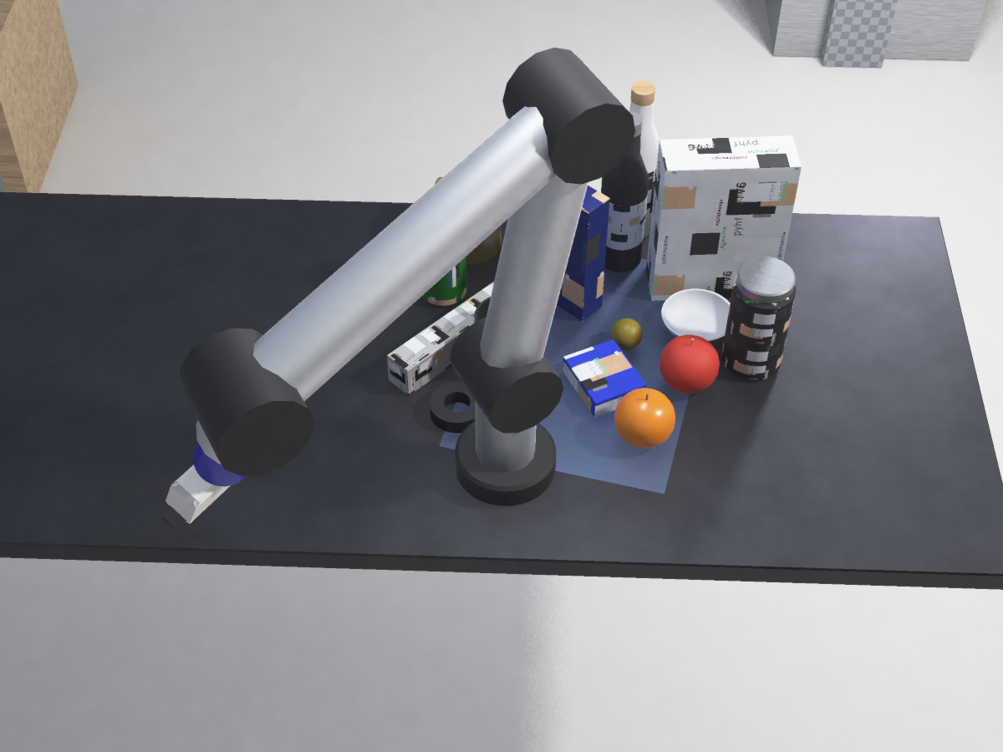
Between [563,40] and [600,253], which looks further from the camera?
[563,40]

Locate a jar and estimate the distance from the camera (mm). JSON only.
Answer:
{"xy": [759, 317], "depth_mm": 1784}

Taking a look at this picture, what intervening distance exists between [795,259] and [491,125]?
161.6 cm

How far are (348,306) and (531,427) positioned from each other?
386 millimetres

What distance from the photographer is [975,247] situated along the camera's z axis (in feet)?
10.642

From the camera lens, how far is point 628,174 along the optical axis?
1.888m

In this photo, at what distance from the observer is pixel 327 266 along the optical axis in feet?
6.583

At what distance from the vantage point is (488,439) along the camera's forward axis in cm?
169.1

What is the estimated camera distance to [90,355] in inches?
74.65

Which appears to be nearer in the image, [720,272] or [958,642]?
[720,272]

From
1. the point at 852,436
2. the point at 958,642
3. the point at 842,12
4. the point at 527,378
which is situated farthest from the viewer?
the point at 842,12

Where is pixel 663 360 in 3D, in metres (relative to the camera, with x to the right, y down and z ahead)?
(0.196, -0.019, 1.829)

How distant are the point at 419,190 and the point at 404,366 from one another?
1.594m

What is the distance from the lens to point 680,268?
1924 millimetres

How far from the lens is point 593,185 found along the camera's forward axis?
11.086 feet

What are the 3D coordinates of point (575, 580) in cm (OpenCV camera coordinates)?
(13.0, 36.0, 265.8)

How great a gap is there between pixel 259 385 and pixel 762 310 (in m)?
0.711

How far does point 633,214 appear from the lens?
1928 millimetres

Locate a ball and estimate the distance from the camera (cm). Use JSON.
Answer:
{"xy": [627, 333], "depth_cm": 187.6}
